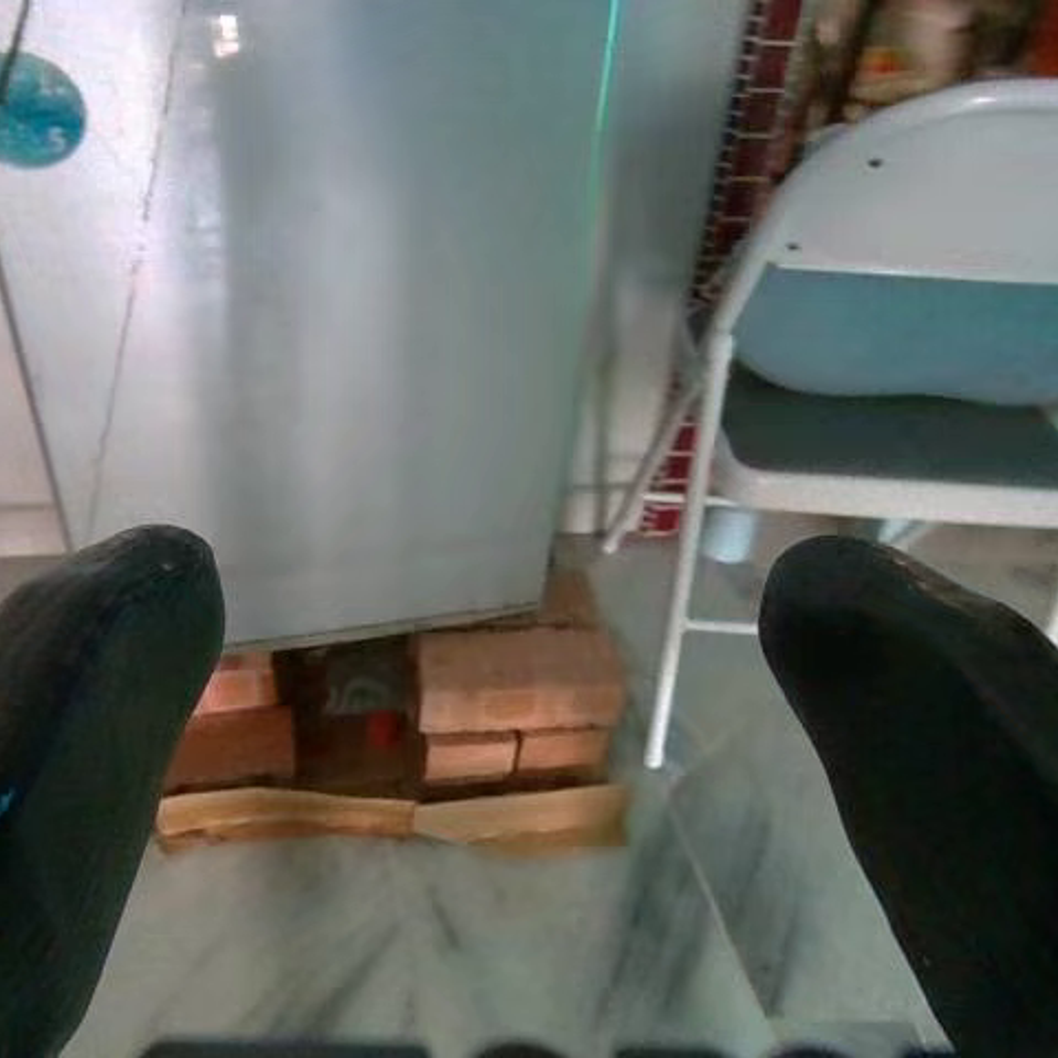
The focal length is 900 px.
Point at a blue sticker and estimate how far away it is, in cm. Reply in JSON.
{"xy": [23, 122], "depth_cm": 59.6}
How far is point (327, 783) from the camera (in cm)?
100.7
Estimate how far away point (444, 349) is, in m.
0.764
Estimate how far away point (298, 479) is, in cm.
80.0
